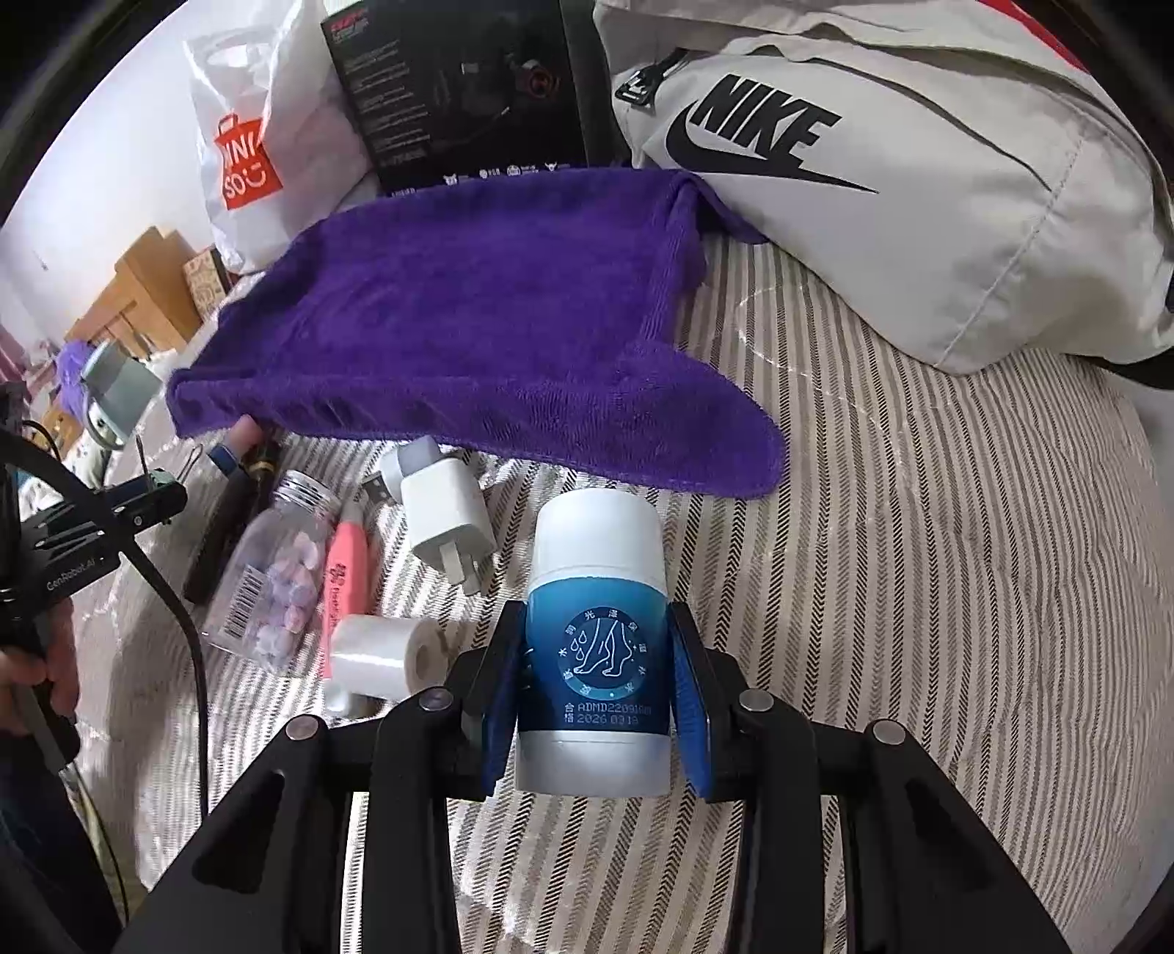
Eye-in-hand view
* **viewer distance to the blue-labelled white bottle:** 89 mm
* **the blue-labelled white bottle width across:** 32 mm
* **true distance the purple towel near (x=499, y=316) to the blue-labelled white bottle near (x=596, y=674):** 193 mm
